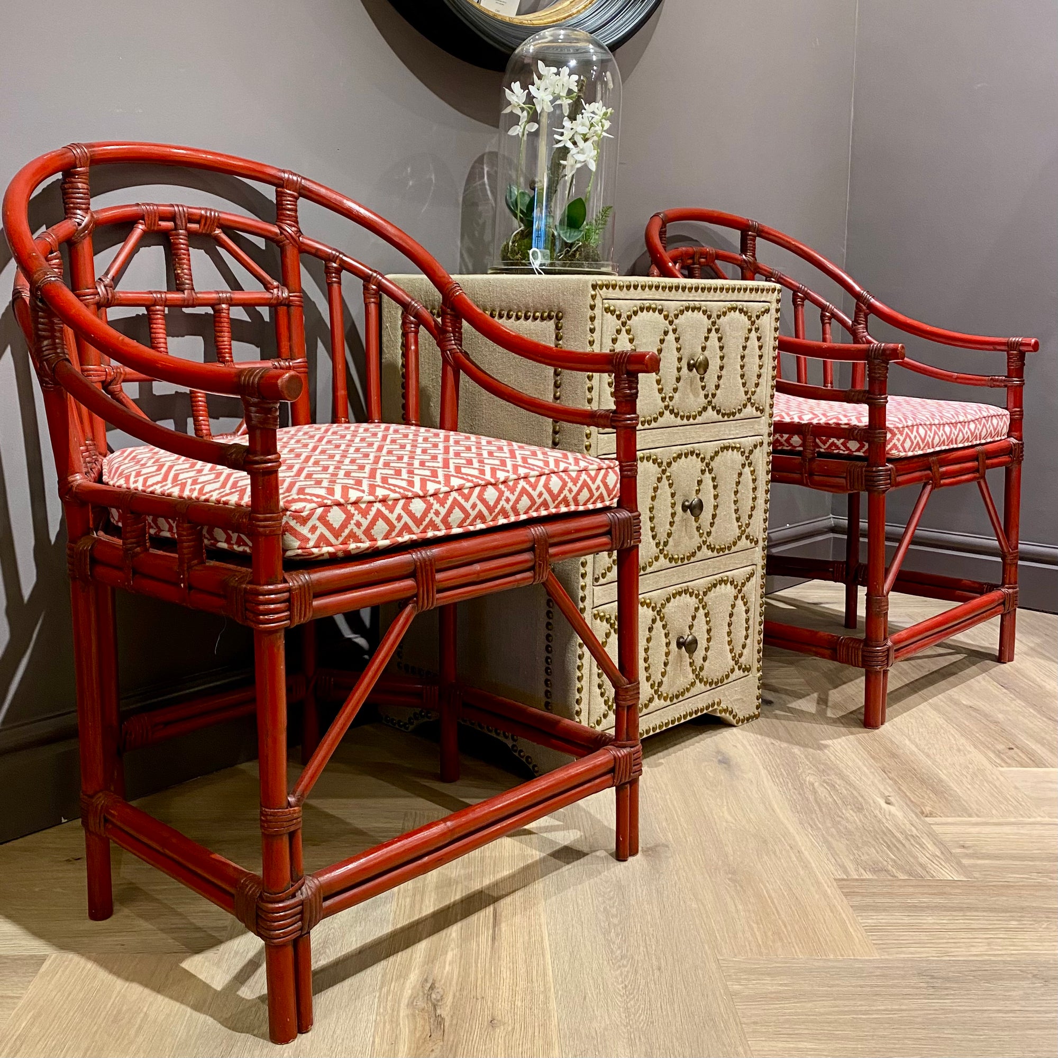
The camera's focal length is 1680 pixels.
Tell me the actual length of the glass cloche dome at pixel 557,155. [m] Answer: 0.34
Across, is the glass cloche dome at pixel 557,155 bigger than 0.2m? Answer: Nope.
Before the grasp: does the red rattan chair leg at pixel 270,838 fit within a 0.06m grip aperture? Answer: Yep.
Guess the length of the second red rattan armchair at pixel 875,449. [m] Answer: 0.77
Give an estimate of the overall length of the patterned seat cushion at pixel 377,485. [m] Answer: 0.54
